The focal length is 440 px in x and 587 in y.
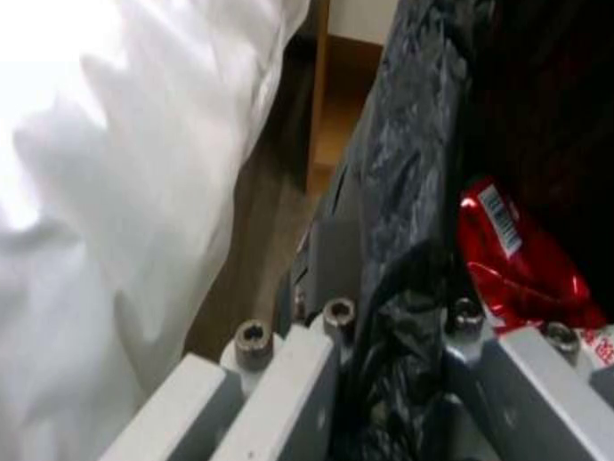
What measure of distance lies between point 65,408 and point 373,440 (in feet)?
0.45

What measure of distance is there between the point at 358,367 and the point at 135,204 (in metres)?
0.15

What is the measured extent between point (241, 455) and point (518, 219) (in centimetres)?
20.1

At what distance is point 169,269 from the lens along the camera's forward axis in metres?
0.23

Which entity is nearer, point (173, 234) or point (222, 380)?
point (222, 380)

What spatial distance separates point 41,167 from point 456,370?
15.1cm

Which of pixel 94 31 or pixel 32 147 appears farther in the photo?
pixel 94 31

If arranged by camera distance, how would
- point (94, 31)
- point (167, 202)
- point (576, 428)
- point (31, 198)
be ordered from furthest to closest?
point (167, 202) → point (94, 31) → point (31, 198) → point (576, 428)

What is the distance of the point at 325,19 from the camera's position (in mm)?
672

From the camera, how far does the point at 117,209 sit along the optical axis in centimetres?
19.7

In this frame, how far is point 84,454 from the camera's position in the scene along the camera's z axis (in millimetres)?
182

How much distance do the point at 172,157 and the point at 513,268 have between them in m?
0.19

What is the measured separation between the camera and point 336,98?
36.31 inches

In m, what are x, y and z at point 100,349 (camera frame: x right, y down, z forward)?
(-0.085, 0.036, 0.186)

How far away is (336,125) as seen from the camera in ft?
2.89

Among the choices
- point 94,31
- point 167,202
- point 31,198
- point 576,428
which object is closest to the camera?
point 576,428

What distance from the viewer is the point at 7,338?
6.05 inches

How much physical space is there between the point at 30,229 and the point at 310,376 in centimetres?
12.6

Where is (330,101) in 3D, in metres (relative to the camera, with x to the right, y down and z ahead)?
(0.052, -0.205, 0.916)

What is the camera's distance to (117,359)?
195mm

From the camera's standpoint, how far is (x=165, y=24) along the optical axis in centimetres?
24.3

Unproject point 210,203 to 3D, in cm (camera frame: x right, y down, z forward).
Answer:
(-5.9, -1.3, 27.4)
